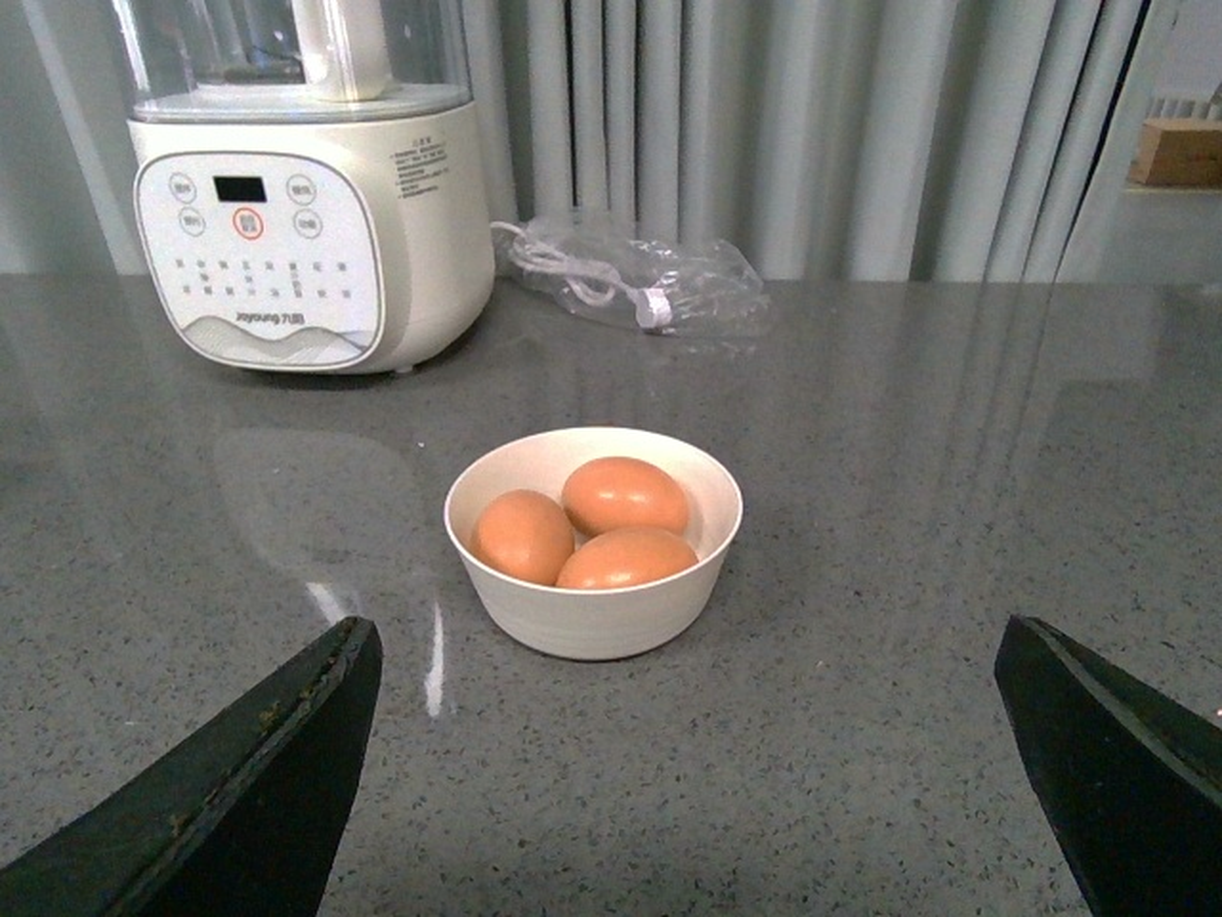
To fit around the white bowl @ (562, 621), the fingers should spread 11.0 centimeters.
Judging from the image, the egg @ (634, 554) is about 4.9 centimeters long.
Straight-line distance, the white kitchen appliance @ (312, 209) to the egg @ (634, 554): 30.0 centimeters.
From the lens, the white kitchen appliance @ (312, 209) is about 43.5 centimeters away.
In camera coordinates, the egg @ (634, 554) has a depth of 27.9 centimeters.
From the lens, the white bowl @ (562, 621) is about 27.0 centimeters away.
